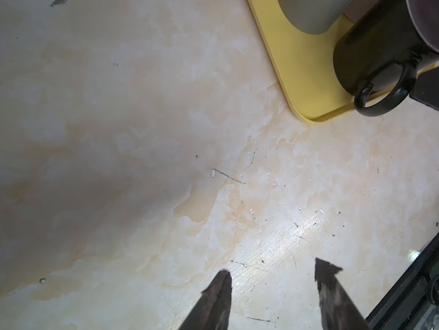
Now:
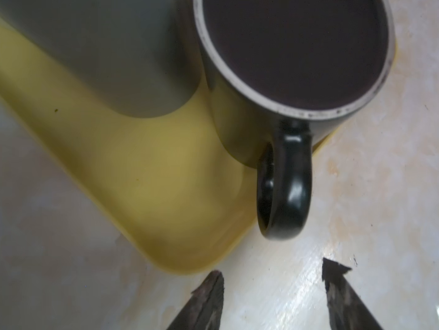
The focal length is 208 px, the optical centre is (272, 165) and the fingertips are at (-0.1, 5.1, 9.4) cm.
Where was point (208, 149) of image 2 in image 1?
[326, 62]
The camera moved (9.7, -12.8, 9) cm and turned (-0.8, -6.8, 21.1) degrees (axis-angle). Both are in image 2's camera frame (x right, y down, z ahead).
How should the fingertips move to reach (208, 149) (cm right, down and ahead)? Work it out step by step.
In image 1: (326, 62)
Lens distortion: small, but non-square pixels can throw off triangulation
Depth by eye ≈ 15.8 cm
Right of the camera = (x - centre x) · depth / focal length = (208 - 272) · 15.8 / 208 = -4.9 cm
Down from the camera = (y - centre y) · depth / focal length = (149 - 165) · 15.8 / 208 = -1.2 cm
From the fingertips = (right, down, depth) - fingertips = (-4.9, -1.2, 15.8) - (-0.1, 5.1, 9.4) = (-4.8, -6.3, 6.4) cm
Between the fingers? no
